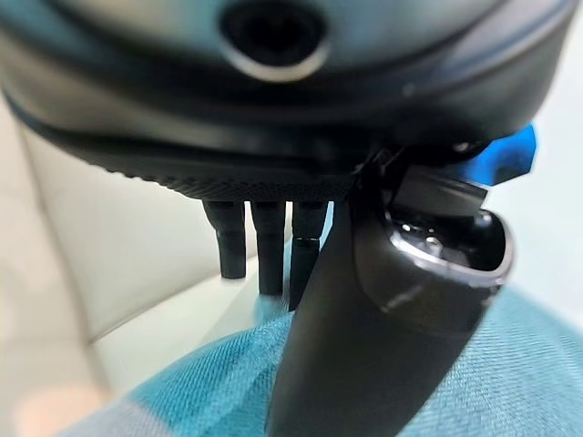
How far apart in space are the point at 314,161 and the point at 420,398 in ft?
0.222

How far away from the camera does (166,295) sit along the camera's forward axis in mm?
340

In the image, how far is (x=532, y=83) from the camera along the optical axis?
0.156 ft

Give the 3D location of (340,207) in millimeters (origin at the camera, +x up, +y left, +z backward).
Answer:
(6, -9, -73)

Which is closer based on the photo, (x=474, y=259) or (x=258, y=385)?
(x=474, y=259)

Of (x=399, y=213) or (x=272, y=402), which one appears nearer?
(x=399, y=213)

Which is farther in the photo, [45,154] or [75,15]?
[45,154]

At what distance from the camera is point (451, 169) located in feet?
0.202

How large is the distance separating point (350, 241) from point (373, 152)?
0.070 feet

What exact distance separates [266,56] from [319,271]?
0.053 m

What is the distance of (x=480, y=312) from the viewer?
2.44 inches

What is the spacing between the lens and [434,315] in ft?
0.201

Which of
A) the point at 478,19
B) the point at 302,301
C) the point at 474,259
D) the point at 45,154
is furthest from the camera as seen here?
the point at 45,154

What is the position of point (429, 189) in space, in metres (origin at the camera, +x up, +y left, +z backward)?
(0.009, -0.028, -0.063)

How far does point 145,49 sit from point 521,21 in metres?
0.058

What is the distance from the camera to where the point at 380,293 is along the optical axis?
63 mm

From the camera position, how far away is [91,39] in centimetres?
4.6

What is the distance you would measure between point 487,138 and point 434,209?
18 millimetres

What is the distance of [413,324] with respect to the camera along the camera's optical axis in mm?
63

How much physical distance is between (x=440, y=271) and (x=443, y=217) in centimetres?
1.4

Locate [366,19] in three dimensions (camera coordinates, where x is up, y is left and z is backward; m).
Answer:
(0.031, -0.009, -0.041)

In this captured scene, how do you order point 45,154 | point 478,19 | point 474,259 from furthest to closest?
point 45,154, point 474,259, point 478,19

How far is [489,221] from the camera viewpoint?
67 millimetres
